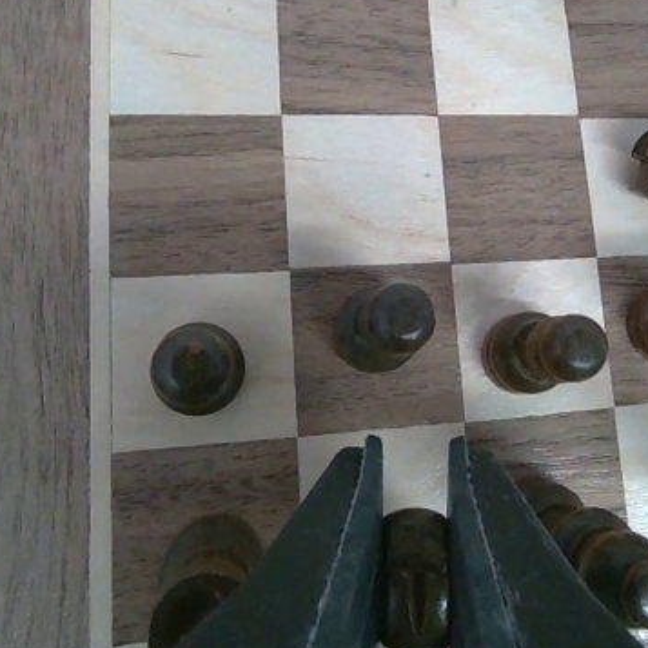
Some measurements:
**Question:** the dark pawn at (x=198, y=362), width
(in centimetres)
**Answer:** 1.5 cm

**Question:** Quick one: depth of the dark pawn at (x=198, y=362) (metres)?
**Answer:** 0.113 m

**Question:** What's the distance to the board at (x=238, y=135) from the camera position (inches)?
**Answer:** 5.2 in

